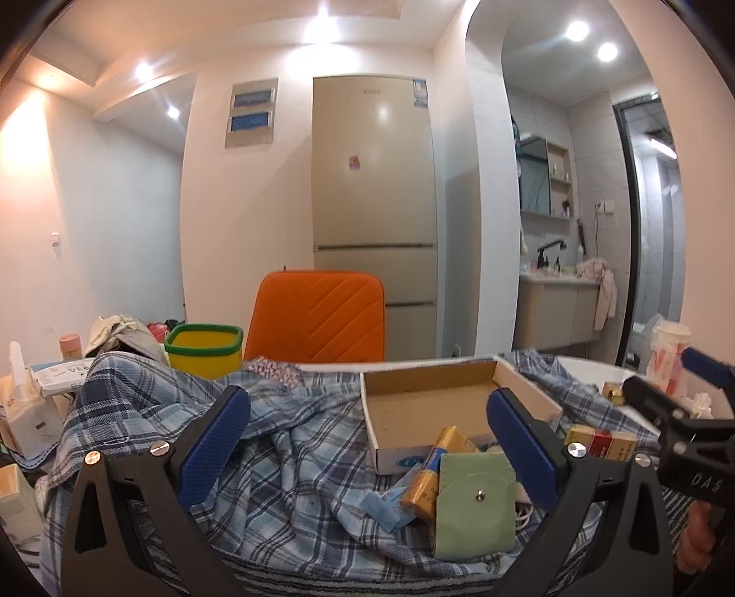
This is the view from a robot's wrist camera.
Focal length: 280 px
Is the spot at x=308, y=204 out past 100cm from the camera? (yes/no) Yes
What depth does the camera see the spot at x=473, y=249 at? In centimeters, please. Around 134.4cm
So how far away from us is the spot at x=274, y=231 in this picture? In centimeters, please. Around 155.8cm
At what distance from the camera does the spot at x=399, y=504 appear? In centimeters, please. Around 19.3cm
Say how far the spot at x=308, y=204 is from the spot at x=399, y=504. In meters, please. Around 1.593m
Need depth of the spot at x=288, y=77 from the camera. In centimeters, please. Around 134.5cm
